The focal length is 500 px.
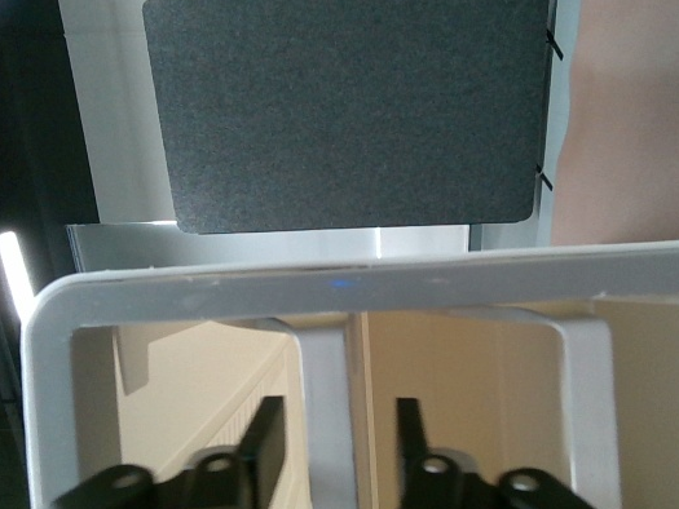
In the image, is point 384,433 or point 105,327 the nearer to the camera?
point 105,327

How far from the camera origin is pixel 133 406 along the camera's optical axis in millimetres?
149

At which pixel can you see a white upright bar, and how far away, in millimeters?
(330, 442), 123 millimeters

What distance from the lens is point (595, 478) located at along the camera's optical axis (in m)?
0.12

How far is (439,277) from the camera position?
0.12 metres

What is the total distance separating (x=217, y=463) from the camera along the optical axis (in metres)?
0.12

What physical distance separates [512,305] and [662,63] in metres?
0.32

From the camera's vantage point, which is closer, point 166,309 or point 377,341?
point 166,309

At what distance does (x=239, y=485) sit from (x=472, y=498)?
2.08 inches

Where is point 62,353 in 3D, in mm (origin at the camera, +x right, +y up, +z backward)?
(-65, -23, -121)

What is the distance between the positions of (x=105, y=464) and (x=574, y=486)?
121 millimetres

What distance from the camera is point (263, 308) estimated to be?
0.390 ft

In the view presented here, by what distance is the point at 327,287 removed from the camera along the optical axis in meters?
0.12

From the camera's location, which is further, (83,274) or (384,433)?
(384,433)

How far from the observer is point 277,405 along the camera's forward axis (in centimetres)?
15.6

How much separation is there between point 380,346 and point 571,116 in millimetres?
368

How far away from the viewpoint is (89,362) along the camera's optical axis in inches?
5.02

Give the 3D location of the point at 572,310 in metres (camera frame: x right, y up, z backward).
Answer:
(0.059, -0.014, -0.124)
